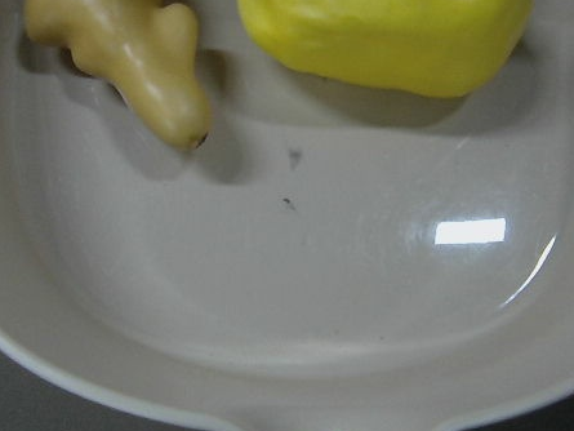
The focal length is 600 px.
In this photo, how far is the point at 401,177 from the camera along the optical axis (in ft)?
0.73

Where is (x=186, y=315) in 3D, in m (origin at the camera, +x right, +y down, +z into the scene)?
(-0.036, 0.036, 0.215)

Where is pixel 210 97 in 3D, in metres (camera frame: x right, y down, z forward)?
(-0.028, -0.044, 0.223)

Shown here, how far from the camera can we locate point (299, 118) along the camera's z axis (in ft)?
0.73

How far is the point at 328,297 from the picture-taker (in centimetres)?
21.8

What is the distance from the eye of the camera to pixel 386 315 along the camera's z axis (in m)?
0.22

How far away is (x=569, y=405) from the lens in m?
0.22

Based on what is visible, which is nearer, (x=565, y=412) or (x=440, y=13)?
(x=440, y=13)

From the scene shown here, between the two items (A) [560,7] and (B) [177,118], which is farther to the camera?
(A) [560,7]

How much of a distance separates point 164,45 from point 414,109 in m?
0.10

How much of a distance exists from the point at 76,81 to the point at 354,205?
11.2 centimetres

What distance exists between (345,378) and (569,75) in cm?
14.3

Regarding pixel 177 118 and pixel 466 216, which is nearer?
pixel 177 118

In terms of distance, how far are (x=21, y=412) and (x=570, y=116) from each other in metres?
0.23

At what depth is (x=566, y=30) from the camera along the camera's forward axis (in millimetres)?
232

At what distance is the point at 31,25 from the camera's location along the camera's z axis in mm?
205

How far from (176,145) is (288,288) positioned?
0.213ft

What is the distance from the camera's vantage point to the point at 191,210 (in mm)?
219

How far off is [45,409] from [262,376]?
7.8cm

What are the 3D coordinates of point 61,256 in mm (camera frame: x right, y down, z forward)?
(-80, 14, 212)

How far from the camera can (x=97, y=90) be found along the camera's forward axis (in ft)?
0.72
